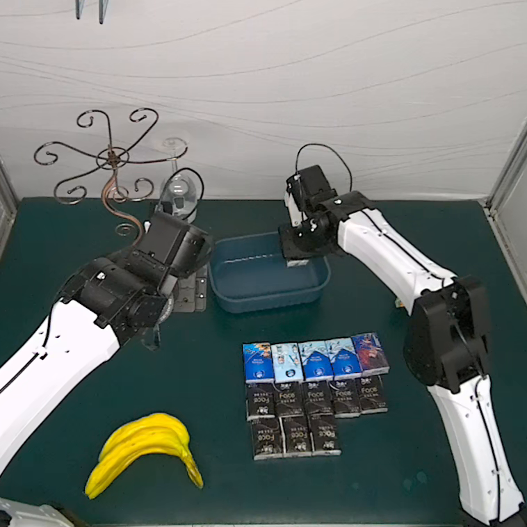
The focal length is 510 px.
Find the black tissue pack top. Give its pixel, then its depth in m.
(373, 396), 0.905 m
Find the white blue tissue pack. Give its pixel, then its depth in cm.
(289, 367), 93.2 cm
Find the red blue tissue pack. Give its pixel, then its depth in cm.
(368, 345), 95.9 cm
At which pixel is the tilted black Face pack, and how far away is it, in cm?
(297, 430), 86.3 cm
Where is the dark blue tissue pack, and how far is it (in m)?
(257, 357), 0.944 m
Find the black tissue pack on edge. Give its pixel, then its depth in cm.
(266, 434), 85.6 cm
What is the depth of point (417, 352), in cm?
63.4
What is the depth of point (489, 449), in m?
0.646
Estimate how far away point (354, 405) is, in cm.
89.5
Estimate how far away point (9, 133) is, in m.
1.110
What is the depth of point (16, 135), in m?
1.108
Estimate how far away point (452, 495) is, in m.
0.692
